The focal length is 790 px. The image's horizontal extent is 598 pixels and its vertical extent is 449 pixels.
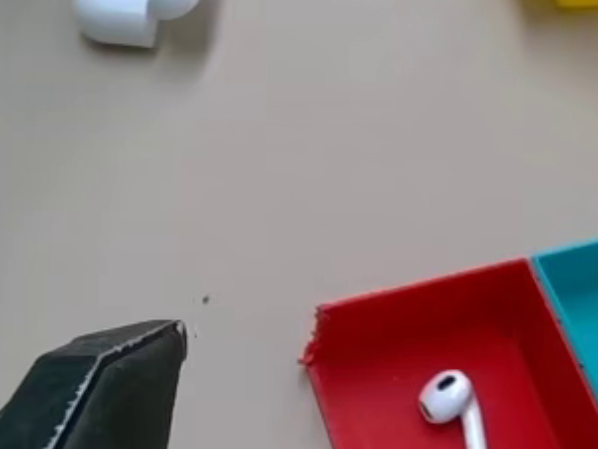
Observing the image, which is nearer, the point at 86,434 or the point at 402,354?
the point at 86,434

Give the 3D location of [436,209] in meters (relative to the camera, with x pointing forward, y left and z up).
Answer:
(0.276, -0.048, 0.005)

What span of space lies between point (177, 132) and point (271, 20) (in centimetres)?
6.8

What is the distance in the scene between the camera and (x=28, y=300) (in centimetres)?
24.5

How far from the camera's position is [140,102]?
0.294 metres

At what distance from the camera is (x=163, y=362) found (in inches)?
3.70

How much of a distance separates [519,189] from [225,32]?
5.08 inches

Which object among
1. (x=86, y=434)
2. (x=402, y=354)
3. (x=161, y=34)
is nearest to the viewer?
(x=86, y=434)

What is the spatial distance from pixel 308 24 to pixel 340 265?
0.372 ft

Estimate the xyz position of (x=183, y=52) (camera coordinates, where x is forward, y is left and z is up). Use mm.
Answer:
(310, 43, 64)

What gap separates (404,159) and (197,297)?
0.302 feet

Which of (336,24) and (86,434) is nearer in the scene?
(86,434)

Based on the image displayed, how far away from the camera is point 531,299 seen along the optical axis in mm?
233

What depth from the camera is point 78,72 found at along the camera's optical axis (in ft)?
0.984

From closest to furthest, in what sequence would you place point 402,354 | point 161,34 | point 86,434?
point 86,434, point 402,354, point 161,34

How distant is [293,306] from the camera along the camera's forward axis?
0.820 feet

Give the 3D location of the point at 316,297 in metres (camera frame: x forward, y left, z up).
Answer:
(0.252, -0.006, -0.023)

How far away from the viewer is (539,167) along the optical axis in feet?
0.948

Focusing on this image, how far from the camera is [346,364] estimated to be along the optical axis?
9.37 inches

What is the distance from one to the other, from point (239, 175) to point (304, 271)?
0.144ft

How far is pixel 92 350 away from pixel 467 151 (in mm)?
229

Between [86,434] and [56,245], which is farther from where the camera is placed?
[56,245]

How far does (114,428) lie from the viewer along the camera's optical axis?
2.95 inches
